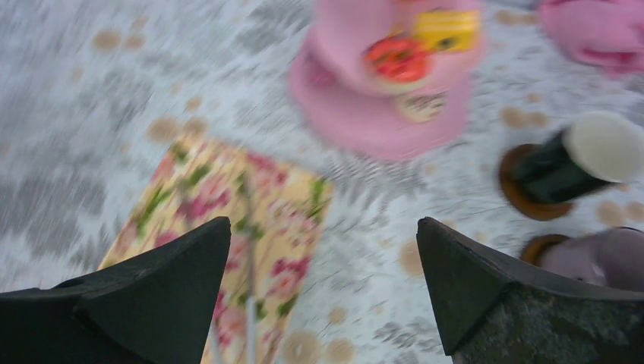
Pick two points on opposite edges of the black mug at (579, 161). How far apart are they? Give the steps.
Actual size ≈ 7.5 cm
Edges: (568, 126), (590, 193)
Apparent size = √((590 − 568)² + (193 − 126)²) = 71 px
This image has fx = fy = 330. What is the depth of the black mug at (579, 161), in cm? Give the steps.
Depth = focal length × actual size ÷ apparent size = 330 × 7.5 ÷ 71 = 34.9 cm
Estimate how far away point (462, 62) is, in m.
0.360
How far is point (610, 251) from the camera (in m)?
0.357
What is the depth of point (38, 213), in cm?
38.3
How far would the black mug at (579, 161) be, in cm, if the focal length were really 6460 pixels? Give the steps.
Depth = focal length × actual size ÷ apparent size = 6460 × 7.5 ÷ 71 = 682.4 cm
